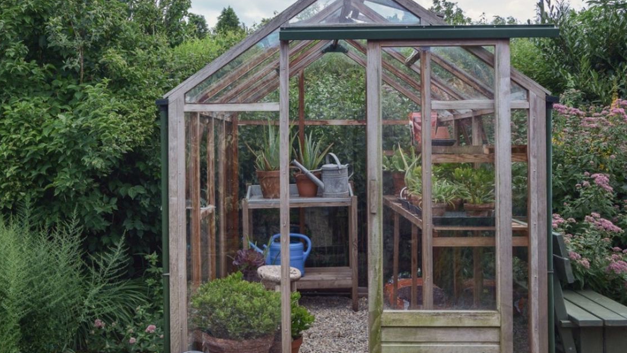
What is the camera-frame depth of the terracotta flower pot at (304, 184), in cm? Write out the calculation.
Edges: (301, 172), (301, 197)
True size parallel to the image plane ≈ 24.0 cm
Size in pixels = 197 − 172 = 25 px
Focal length ≈ 590 px
Depth = focal length × true size / size in pixels = 590 × 24.0 / 25 = 566.4 cm
